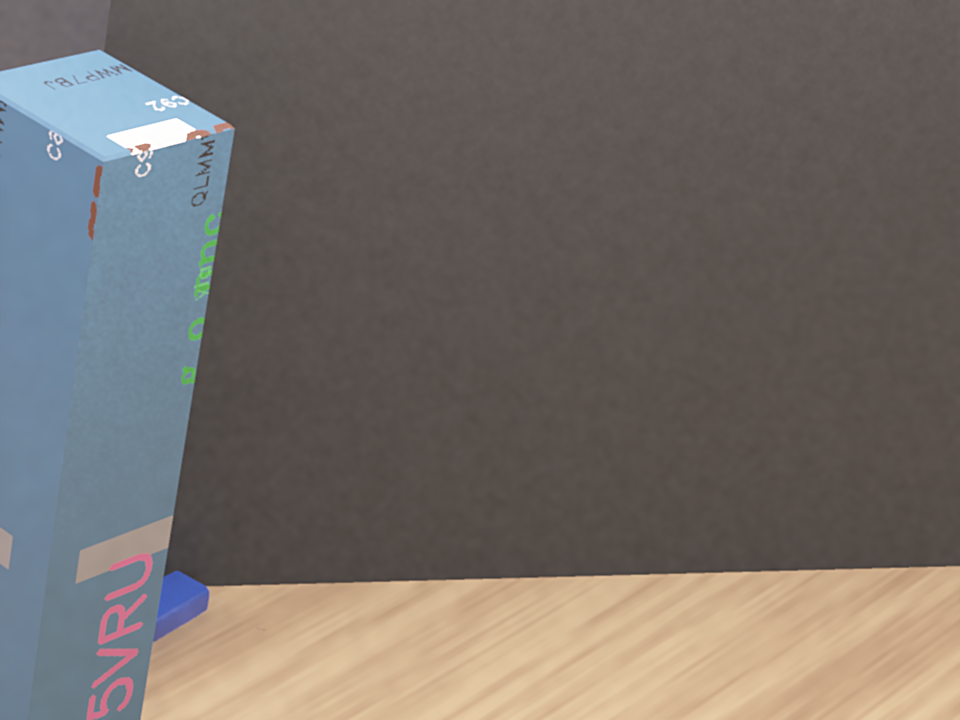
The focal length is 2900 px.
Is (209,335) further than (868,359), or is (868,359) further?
(868,359)

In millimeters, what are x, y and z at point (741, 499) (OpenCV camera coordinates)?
(76, 41, 848)

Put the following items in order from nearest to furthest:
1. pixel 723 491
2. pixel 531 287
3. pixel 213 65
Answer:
pixel 213 65 → pixel 531 287 → pixel 723 491

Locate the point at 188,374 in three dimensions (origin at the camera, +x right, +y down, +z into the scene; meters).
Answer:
(-0.067, 0.003, 0.670)

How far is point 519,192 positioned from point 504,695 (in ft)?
0.444

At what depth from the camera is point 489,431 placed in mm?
806

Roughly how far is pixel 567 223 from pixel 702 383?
7.2 cm

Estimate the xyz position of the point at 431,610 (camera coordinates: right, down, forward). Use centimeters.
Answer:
(-1.4, 7.0, 81.2)

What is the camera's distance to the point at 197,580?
0.800m

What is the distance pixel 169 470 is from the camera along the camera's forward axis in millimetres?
681

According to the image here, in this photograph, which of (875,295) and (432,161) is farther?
(875,295)

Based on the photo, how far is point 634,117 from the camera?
76.9 cm

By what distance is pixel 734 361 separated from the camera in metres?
0.821

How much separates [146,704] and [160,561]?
0.223ft

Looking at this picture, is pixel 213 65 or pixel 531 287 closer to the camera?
pixel 213 65

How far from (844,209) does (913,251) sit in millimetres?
29

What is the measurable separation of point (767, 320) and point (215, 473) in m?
0.162

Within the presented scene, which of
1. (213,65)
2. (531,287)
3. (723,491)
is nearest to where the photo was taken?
(213,65)

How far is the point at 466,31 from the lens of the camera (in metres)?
0.740

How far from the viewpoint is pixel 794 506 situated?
2.807 ft

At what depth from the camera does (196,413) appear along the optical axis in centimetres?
77.2

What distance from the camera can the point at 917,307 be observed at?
83.3 centimetres

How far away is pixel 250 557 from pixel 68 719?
0.382 feet
